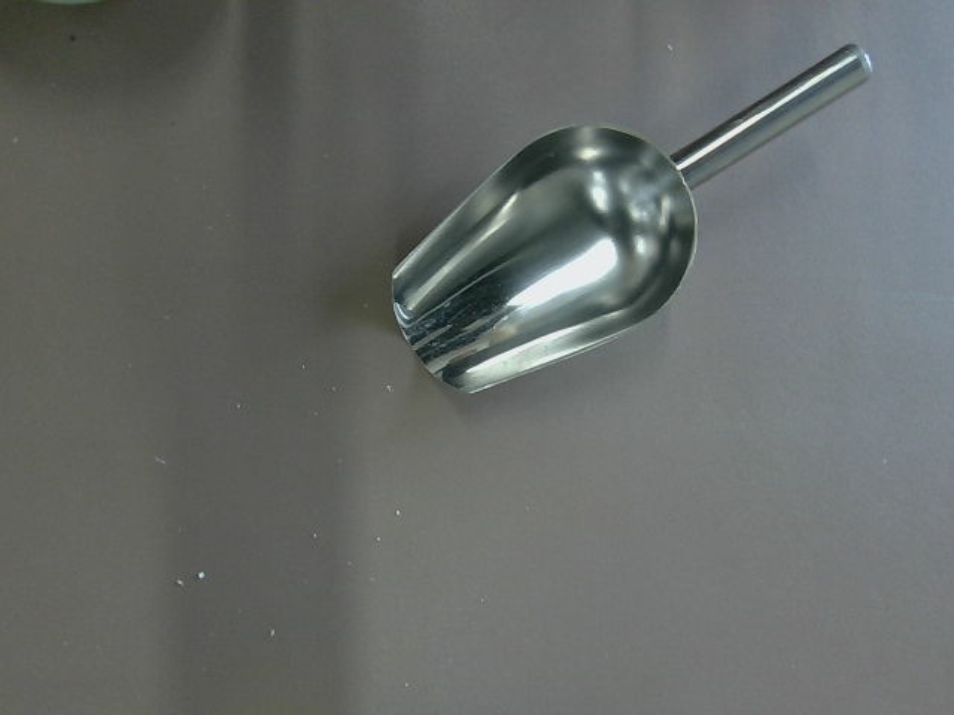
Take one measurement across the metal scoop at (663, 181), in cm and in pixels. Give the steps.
True span ≈ 24.3 cm
Opposite edges: (410, 346), (864, 52)
Span in the image = √((864 - 410)² + (346 - 52)²) = 541 px
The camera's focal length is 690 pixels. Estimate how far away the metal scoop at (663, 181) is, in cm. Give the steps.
Distance from the camera = focal length · true span / span in the image = 690 · 24.3 / 541 = 31.0 cm
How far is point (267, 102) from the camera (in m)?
0.347
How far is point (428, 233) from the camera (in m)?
0.350
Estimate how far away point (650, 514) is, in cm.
35.3
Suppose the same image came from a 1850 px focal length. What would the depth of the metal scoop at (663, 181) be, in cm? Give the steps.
Distance from the camera = focal length · true span / span in the image = 1850 · 24.3 / 541 = 83.1 cm
